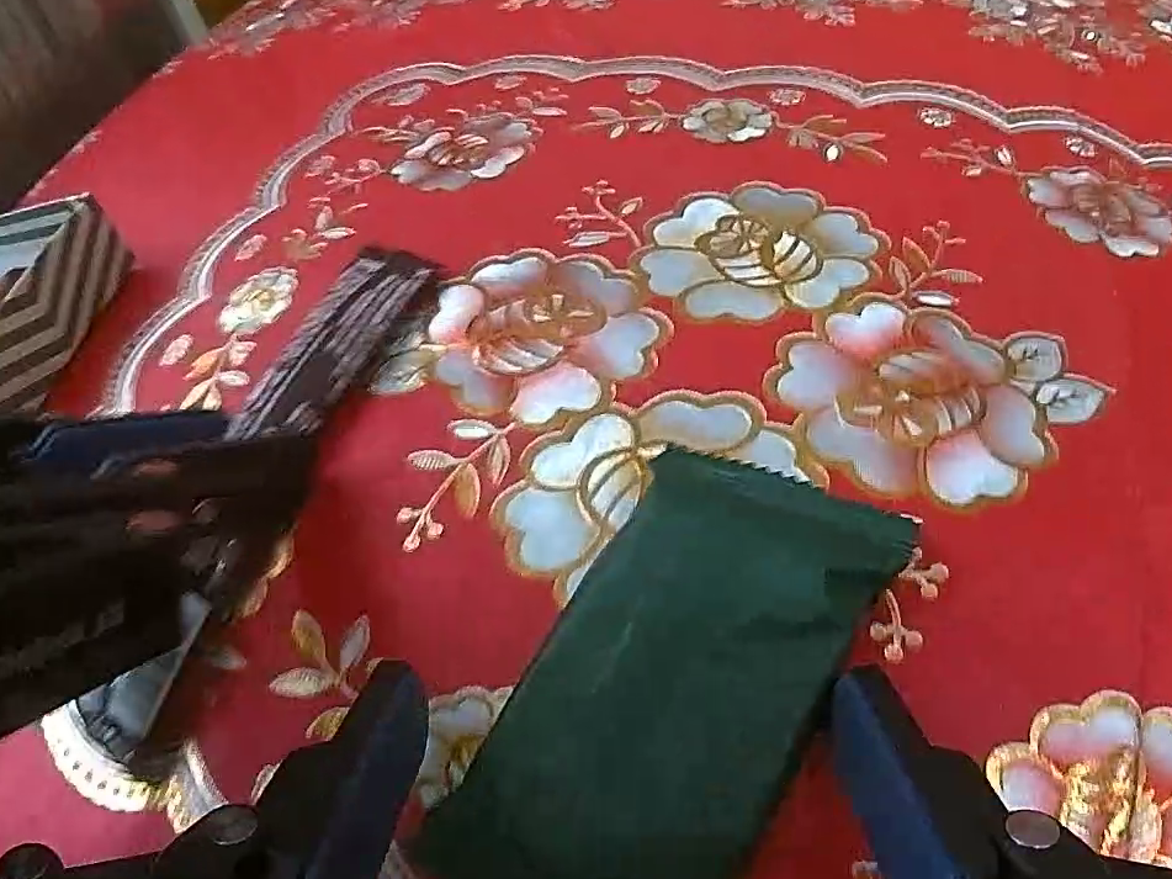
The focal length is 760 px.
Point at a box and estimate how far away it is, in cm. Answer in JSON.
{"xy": [64, 255], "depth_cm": 19.4}
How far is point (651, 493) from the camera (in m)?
0.144
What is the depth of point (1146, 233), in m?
0.171
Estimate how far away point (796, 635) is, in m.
0.123
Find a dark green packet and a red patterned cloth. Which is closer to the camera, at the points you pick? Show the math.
Dark green packet: at (625, 783), depth ≈ 11.4 cm
Red patterned cloth: at (1016, 260), depth ≈ 17.0 cm
Compare the depths: 11.4 < 17.0
Closer to the camera: dark green packet
